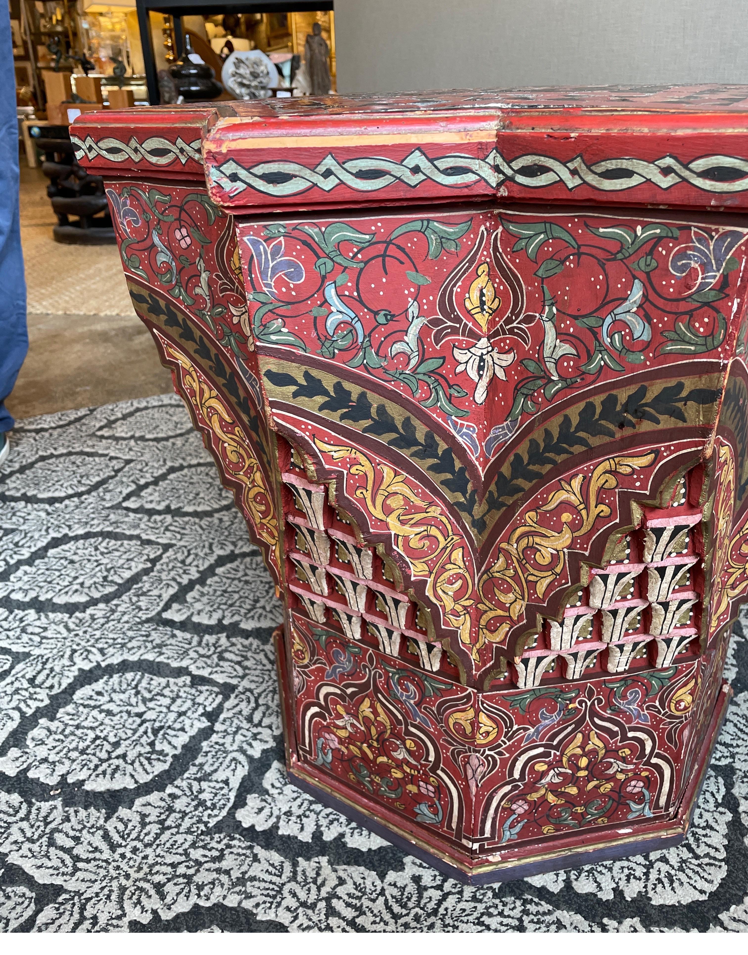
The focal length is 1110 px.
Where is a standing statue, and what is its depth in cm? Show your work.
Position in the image: (317, 62)
Edge pixels: (314, 24), (320, 96)
Apparent size = sqrt((320 - 314)^2 + (96 - 24)^2) = 72 px
Physical size: about 22.0 cm
Distance = focal length * physical size / apparent size = 1110 * 22.0 / 72 = 339.2 cm
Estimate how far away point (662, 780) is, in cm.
123.2
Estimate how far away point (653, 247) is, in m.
0.88
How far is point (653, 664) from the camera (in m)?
1.15
